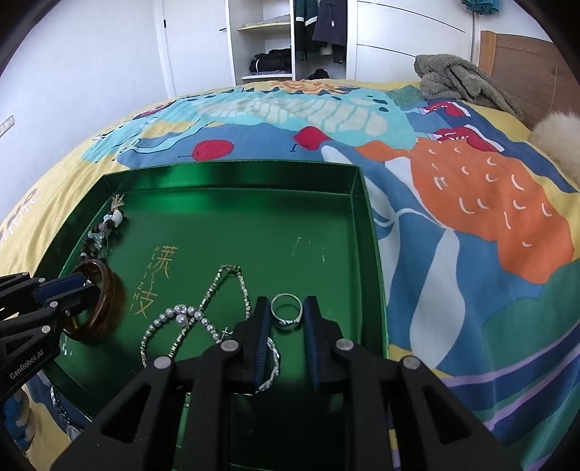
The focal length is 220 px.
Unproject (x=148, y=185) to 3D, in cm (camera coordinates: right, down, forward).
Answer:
(-15.7, -6.6, 21.0)

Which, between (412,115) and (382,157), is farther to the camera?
(412,115)

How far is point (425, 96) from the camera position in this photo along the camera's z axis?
38.3cm

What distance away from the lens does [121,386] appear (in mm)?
91

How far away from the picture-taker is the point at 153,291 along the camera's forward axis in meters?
0.137

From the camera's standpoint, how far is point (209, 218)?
0.181 meters

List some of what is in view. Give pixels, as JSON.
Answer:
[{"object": "twisted silver bangle", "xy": [272, 366]}]

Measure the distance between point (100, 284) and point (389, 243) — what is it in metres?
0.236

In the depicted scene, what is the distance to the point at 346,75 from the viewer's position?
37.83 inches

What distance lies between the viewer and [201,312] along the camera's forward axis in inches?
4.88

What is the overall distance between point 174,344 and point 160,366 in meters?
0.057

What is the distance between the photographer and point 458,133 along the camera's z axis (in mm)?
251

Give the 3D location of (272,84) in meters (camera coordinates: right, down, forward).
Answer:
(-0.052, -0.570, 0.646)

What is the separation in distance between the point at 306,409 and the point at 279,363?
1.19 inches

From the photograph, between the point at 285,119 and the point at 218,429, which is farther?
the point at 285,119

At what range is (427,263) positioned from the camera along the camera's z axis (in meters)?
0.121

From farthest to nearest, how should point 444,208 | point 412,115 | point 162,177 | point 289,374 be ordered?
point 412,115 → point 162,177 → point 444,208 → point 289,374

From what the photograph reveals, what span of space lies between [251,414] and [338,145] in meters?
0.263
